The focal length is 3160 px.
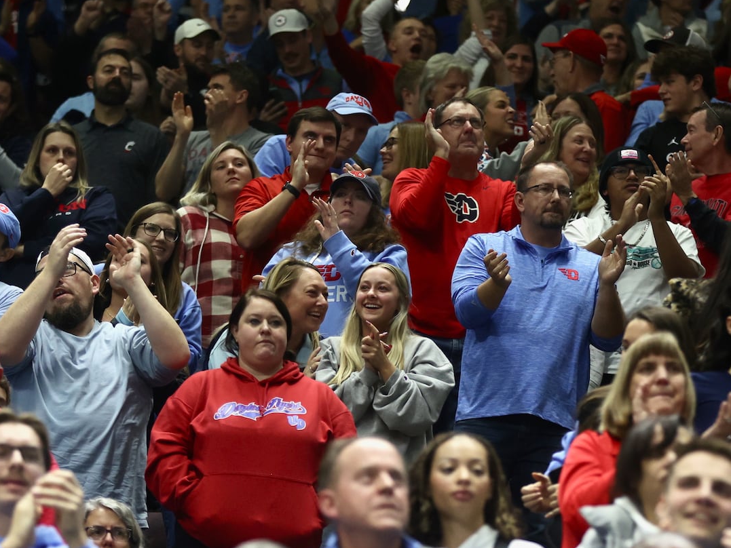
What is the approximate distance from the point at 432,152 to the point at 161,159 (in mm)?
2998

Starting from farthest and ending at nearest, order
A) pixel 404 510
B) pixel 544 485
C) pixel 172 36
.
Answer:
pixel 172 36, pixel 544 485, pixel 404 510

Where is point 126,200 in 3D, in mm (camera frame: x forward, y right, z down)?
(18198, -1374, -424)

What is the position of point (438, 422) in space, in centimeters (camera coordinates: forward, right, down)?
(1382, 32, 65)

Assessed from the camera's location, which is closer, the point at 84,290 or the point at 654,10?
the point at 84,290

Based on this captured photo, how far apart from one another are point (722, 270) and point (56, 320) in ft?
9.36

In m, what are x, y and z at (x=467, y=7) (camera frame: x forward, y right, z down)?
(20.51, 0.66, -1.73)

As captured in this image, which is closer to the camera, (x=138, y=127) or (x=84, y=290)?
(x=84, y=290)

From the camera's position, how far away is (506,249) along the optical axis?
44.6 ft

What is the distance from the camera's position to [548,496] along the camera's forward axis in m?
10.8

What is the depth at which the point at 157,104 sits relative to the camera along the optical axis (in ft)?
66.5

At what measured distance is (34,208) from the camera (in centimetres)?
1576

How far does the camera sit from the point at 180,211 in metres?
15.9

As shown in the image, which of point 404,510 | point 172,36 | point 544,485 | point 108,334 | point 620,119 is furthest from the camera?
point 172,36

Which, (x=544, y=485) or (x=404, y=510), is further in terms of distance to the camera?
(x=544, y=485)

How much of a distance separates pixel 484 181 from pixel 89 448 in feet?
11.3

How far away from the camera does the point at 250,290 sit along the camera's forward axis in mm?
12510

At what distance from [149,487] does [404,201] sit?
10.8 feet

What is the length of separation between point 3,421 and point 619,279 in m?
5.79

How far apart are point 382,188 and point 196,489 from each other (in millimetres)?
5168

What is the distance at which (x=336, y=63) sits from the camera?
63.1ft

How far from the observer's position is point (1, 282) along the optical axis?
45.6 feet

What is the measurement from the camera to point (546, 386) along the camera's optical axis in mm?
12939
